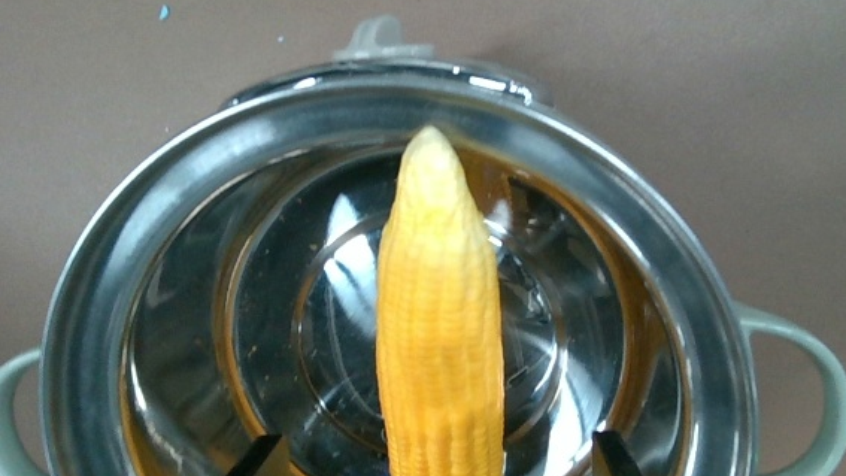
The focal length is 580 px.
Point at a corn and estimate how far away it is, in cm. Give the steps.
Position in the image: (437, 354)
Edge pixels: (377, 337), (502, 333)
Apparent span = √((502 − 377)² + (337 − 333)²) = 125 px
True span ≈ 3.9 cm
Distance = focal length × true span ÷ apparent span = 580 × 3.9 ÷ 125 = 18.1 cm
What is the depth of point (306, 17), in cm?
29.0
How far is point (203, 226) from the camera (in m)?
0.20
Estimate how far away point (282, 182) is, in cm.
20.1
